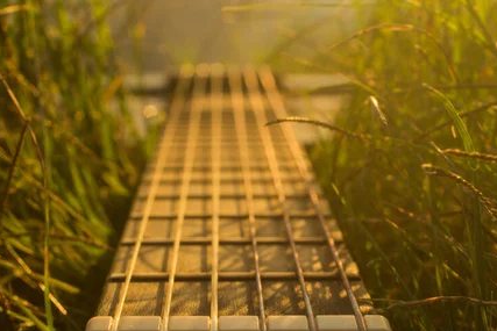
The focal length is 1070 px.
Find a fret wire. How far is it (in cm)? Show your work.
Position in the image: (229, 275)
Edges: (108, 278), (360, 278)
Size in pixels = 360 - 108 = 252 px
Real size ≈ 4.6 cm
Distance from the camera = focal length * real size / size in pixels = 1070 * 4.6 / 252 = 19.5 cm
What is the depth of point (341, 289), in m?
0.189
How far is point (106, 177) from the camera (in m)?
0.279
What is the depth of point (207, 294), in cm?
18.8
